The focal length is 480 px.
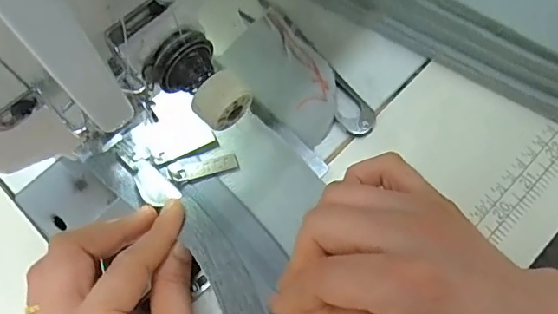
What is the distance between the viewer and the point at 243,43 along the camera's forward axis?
1.005ft

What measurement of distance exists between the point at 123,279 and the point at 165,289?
0.023 m

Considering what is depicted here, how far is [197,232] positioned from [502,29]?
193 mm

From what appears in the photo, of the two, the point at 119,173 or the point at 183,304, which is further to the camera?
the point at 119,173

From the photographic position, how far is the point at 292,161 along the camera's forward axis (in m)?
0.281

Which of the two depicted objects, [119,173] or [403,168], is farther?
[119,173]

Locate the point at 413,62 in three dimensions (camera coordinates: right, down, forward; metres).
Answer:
(0.087, -0.061, 0.311)

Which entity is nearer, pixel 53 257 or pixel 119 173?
pixel 53 257

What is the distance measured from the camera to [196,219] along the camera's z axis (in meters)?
0.255

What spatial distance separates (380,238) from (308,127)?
0.329 ft

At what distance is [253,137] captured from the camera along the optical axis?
0.285 meters

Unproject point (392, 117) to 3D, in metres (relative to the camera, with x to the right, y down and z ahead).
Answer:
(0.069, -0.024, 0.297)

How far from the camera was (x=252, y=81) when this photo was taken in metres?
0.300

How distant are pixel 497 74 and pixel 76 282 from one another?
0.834ft

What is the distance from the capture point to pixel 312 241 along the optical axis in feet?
0.754

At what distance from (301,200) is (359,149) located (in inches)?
1.99

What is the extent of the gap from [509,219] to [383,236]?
107 millimetres

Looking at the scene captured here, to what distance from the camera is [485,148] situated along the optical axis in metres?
0.290

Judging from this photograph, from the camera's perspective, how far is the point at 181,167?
0.919 feet

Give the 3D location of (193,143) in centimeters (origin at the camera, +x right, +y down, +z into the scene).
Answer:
(-5.0, -0.8, 28.7)

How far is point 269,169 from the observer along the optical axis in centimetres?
28.1
